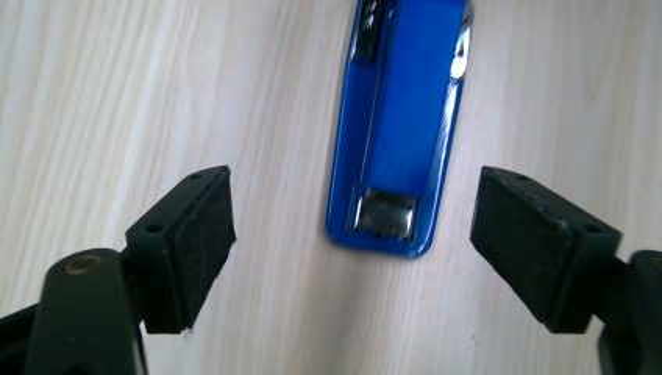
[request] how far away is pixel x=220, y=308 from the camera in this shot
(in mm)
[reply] It's about 155mm away.
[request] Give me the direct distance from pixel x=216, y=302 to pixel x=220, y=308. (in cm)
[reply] About 0.4cm.
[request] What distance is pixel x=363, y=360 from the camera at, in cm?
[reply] Close to 15.1cm.
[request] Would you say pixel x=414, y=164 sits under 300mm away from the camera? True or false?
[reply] true
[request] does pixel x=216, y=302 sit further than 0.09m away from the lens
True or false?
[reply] true
